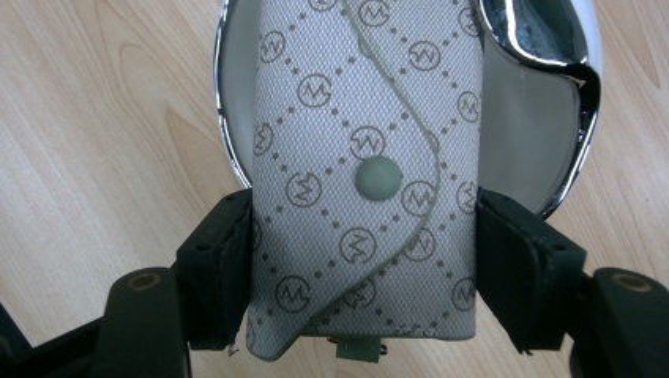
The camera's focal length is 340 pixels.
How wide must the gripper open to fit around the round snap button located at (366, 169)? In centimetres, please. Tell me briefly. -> The round snap button located at (366, 169) has a width of 1.0 centimetres.
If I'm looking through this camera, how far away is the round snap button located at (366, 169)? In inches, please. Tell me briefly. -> Looking through the camera, the round snap button located at (366, 169) is about 3.2 inches away.
